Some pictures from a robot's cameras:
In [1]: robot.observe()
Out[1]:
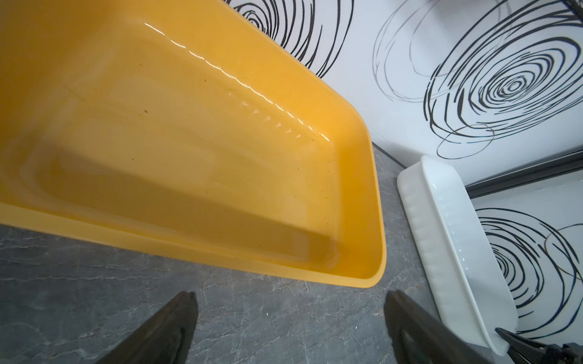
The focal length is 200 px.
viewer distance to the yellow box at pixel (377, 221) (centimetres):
24.8
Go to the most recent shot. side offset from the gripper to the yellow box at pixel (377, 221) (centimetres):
right by 10.7
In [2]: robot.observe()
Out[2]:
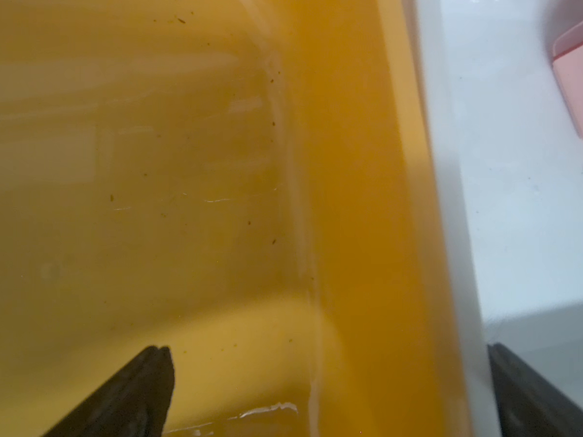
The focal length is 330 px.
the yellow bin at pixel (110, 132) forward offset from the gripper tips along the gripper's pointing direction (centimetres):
5.5
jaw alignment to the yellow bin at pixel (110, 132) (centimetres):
left by 8.0 / up by 4.5
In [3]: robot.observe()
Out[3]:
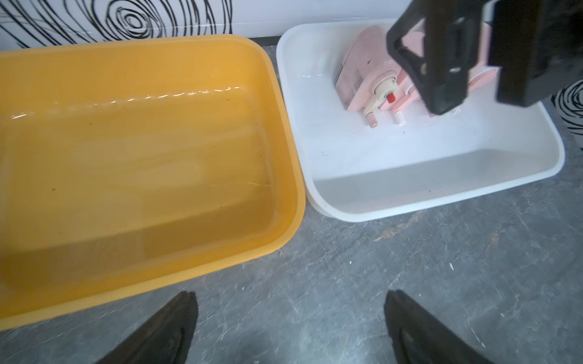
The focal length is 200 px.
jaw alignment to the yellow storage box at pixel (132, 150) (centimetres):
left by 20.3 / up by 0.5
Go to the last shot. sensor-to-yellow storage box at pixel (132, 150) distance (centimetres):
26.4
